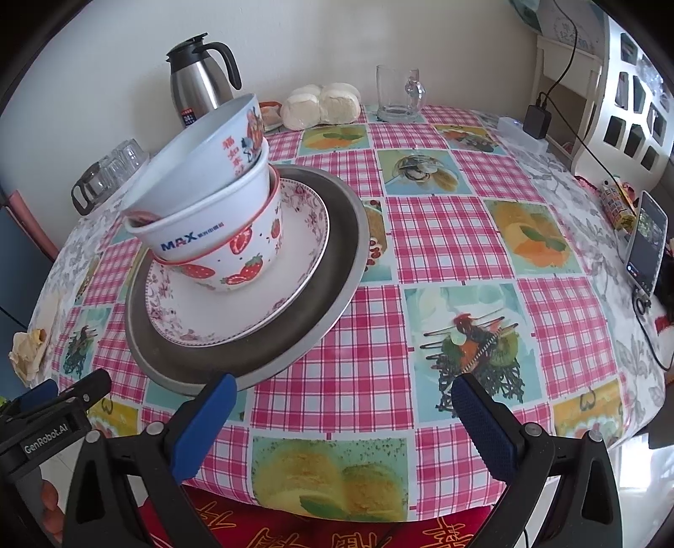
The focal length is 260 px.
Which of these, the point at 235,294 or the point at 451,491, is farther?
the point at 235,294

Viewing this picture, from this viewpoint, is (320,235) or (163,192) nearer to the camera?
(163,192)

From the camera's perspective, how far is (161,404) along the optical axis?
18.6 centimetres

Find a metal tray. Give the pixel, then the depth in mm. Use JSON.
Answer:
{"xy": [337, 270], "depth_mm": 178}

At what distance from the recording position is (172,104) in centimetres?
44.6

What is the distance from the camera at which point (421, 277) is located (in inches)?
9.15

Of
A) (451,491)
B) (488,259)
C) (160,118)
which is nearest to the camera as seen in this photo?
(451,491)

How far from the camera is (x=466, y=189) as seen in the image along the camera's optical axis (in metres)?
0.292

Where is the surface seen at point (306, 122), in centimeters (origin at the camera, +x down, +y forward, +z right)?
(-33.4, 41.2, -6.8)

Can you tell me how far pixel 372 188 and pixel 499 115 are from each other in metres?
0.515

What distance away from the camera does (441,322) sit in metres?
0.207

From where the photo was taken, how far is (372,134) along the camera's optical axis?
380mm

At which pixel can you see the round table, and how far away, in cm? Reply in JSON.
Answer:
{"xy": [421, 261], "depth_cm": 24.0}

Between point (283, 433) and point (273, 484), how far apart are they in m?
0.043

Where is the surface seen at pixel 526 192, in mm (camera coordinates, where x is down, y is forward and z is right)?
(-153, 286, 271)

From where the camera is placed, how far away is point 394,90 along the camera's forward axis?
14.10 inches

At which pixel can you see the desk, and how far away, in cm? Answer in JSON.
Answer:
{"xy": [442, 236], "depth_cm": 25.4}

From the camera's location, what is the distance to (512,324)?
197mm

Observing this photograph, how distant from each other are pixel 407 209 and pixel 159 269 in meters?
0.277

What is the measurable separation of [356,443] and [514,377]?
13.9 centimetres
